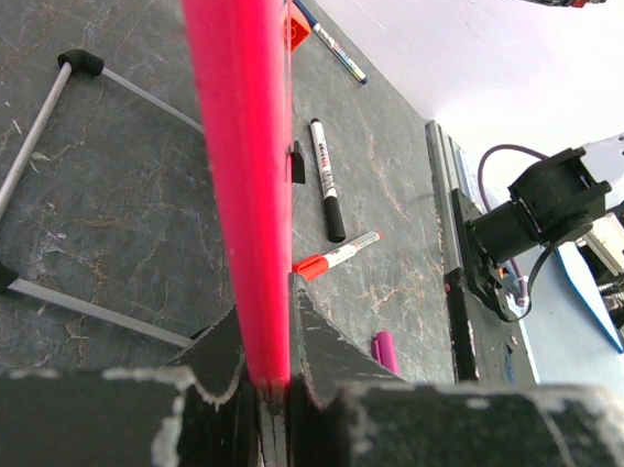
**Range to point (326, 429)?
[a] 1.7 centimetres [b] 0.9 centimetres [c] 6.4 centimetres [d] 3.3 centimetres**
d

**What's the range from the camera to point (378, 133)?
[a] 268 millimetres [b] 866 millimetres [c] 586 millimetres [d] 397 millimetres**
c

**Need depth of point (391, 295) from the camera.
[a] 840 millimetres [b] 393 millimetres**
b

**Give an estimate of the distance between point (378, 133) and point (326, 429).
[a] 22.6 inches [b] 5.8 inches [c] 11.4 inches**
a

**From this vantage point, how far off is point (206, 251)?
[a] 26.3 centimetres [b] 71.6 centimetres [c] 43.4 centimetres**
a

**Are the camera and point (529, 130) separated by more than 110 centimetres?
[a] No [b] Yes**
a

